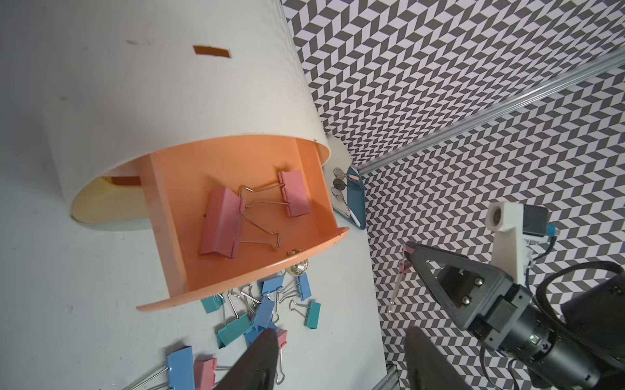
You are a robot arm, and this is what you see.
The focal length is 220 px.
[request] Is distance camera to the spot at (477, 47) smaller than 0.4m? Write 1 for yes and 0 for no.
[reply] 0
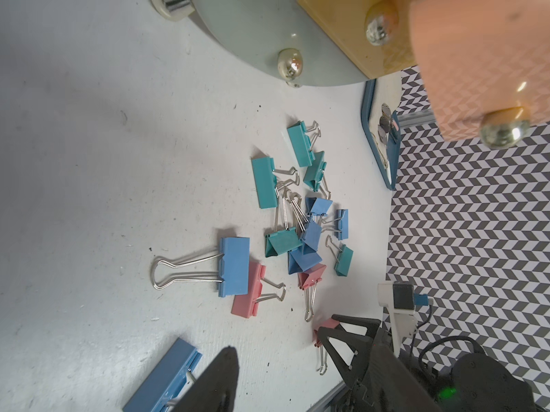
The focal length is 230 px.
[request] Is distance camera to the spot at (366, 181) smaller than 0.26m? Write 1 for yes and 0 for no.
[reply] 0
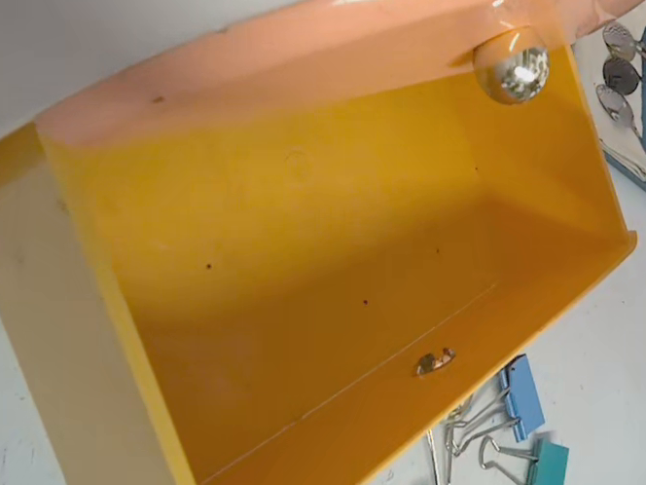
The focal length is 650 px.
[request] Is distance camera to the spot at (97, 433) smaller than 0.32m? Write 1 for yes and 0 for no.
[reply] 1
